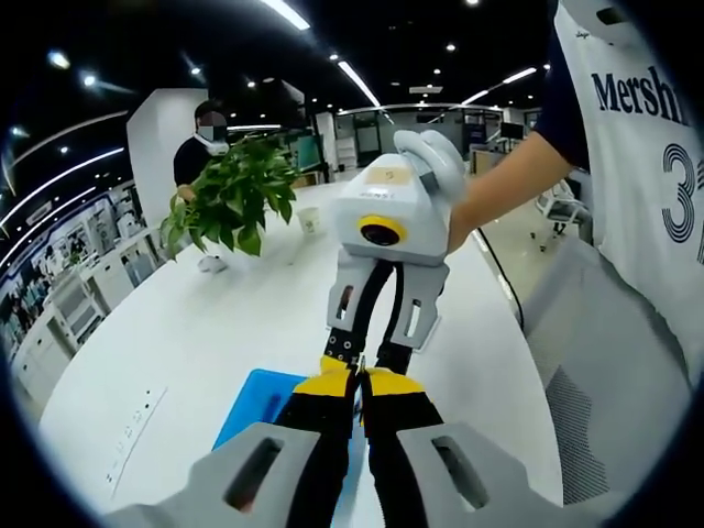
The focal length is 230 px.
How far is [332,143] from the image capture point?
17.895 ft

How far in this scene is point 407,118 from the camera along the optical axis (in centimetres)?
490.4

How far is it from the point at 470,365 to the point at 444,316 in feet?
0.342

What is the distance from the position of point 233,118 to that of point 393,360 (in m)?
5.333

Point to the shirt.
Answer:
[638,220]

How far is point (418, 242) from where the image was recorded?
0.434ft

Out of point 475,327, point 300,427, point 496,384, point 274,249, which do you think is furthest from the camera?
point 274,249

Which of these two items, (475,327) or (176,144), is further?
(176,144)

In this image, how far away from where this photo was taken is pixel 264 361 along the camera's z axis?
0.320 metres

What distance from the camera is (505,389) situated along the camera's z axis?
21.5 centimetres

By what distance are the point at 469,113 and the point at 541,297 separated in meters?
6.277

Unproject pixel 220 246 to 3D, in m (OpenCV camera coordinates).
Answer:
(-0.386, -0.054, 0.577)

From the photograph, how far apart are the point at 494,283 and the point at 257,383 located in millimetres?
440

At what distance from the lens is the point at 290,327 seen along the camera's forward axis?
15.06 inches

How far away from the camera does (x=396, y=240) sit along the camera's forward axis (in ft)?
0.435

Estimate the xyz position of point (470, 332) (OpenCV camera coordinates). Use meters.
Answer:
(0.172, 0.101, 0.312)

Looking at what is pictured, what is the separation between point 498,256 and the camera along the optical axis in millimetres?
1885

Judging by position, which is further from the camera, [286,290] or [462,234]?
[286,290]
